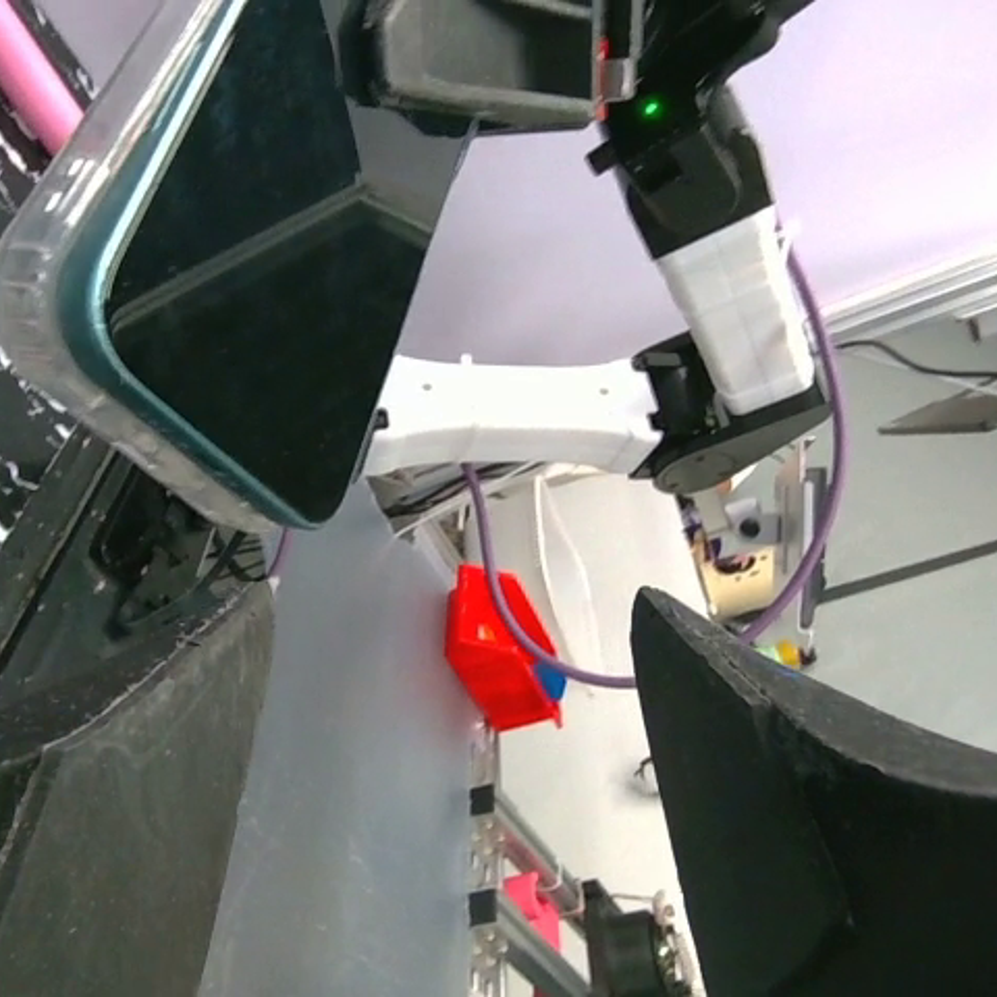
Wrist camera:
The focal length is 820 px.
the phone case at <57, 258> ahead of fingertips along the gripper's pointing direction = 0.8 centimetres
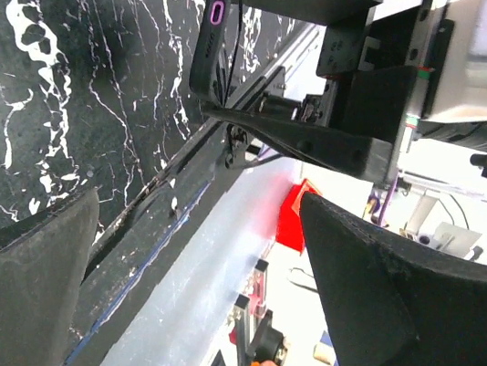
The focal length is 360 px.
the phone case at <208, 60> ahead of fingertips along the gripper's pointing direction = 5.9 centimetres
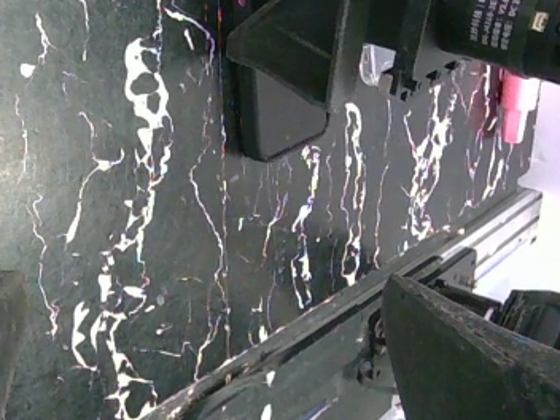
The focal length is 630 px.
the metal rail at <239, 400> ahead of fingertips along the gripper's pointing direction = 8.9 centimetres
